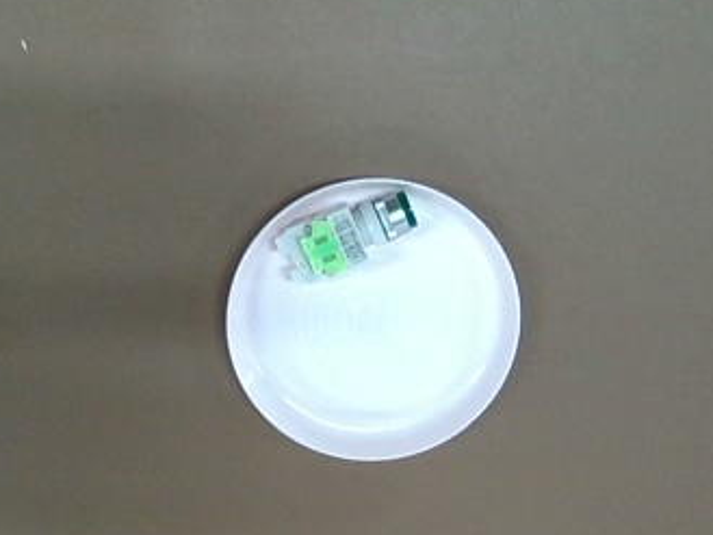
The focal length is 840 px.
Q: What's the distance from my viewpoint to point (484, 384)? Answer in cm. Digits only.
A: 54.5
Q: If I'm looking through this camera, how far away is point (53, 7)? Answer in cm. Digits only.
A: 49.4
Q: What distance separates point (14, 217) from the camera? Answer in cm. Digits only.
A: 51.8
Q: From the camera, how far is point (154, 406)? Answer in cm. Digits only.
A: 55.0
